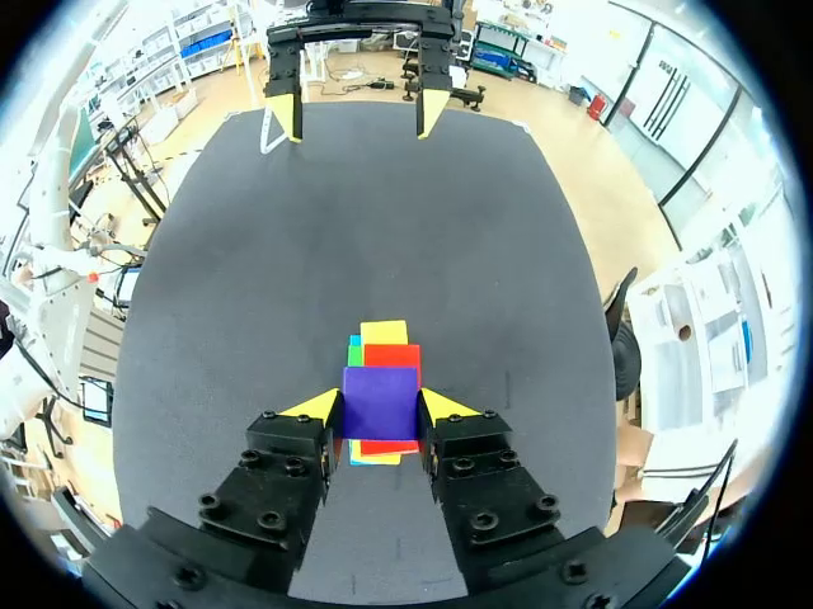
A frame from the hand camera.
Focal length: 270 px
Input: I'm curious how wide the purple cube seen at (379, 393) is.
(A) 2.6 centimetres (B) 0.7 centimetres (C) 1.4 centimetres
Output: A
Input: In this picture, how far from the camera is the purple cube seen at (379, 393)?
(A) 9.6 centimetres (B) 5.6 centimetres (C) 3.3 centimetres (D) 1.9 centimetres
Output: A
